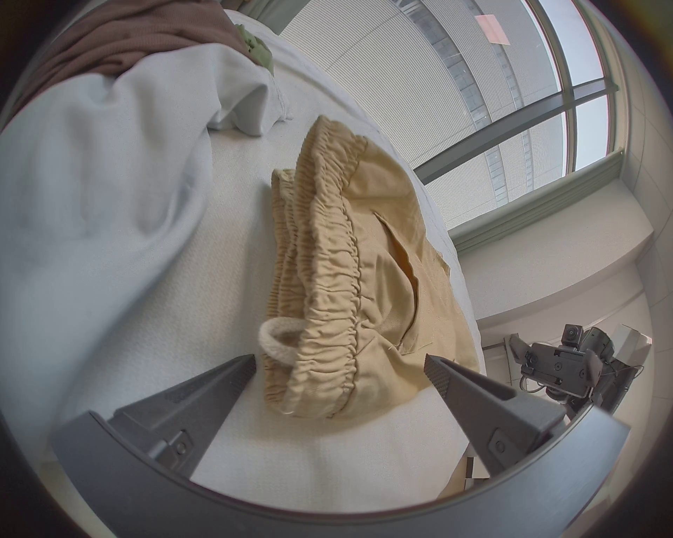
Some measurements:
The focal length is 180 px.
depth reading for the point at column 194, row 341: 2.5 inches
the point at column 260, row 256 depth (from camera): 4.0 inches
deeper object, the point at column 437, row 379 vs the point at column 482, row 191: the point at column 482, row 191
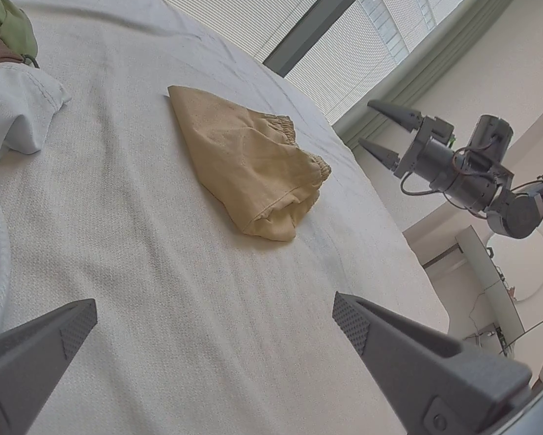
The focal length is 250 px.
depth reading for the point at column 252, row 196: 11.5 inches
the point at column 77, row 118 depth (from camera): 7.7 inches
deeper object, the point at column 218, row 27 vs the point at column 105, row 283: the point at column 218, row 27
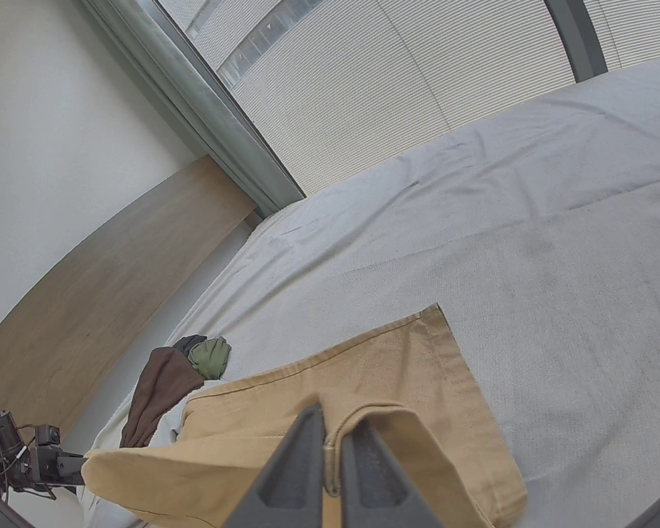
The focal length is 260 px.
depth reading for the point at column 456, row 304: 11.8 inches
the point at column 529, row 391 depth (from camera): 7.0 inches
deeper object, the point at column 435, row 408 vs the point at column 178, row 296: the point at column 178, row 296
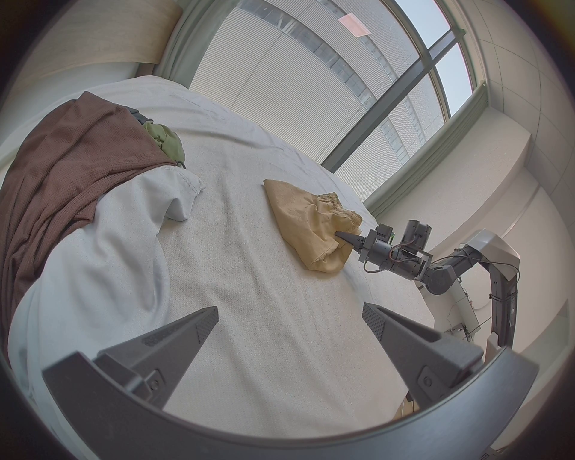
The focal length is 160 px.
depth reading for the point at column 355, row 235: 13.9 inches
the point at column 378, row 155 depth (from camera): 55.2 inches
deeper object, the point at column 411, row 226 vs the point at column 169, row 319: the point at column 411, row 226
